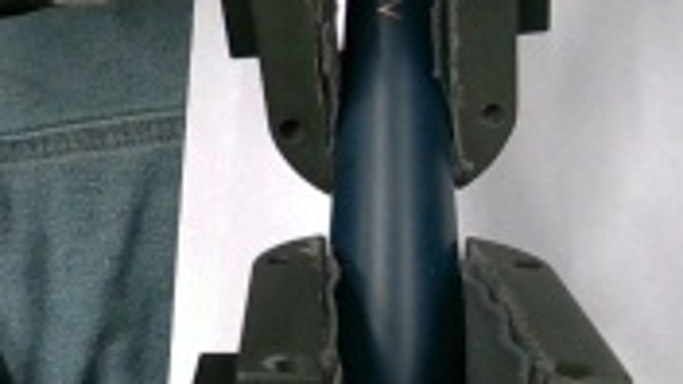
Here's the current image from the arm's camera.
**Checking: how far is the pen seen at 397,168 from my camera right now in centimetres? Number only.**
9.3

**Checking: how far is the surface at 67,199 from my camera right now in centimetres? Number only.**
29.1

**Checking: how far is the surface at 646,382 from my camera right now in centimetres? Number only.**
16.6

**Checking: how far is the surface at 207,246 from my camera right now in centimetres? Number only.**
18.5

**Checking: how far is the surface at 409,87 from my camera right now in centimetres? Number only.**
10.1

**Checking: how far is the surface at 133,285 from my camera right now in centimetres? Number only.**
29.6

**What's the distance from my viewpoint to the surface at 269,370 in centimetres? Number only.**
6.8

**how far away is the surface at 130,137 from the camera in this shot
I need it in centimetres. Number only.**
30.0

